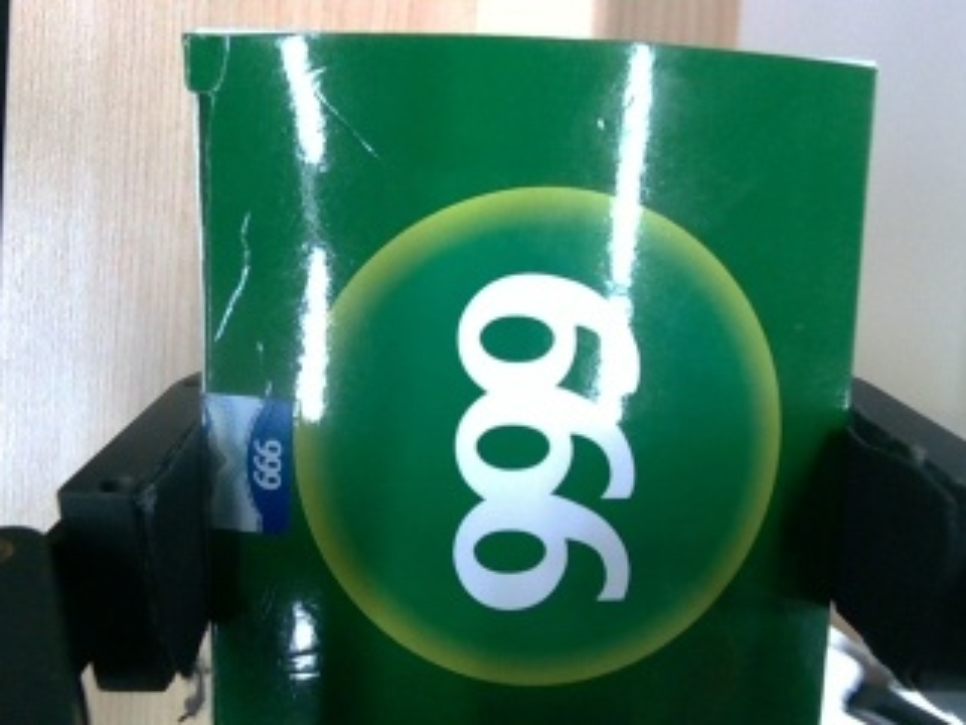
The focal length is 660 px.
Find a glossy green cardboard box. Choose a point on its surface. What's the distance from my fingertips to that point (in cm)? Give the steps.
Where the fingertips would meet: pixel (509, 400), depth ≈ 11.2 cm
Glossy green cardboard box: pixel (532, 240), depth ≈ 6.4 cm
Forward = object depth − fingertip depth = 6.4 − 11.2 = -4.8 cm
Right of the fingertips ≈ -0.2 cm
Down from the fingertips ≈ -1.8 cm
Total distance = √(forward² + right² + down²) = √((-4.8)² + (-0.2)² + (-1.8)²) = 5.1 cm
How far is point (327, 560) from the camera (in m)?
0.07
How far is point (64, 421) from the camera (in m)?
0.20
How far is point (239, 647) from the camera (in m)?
0.07
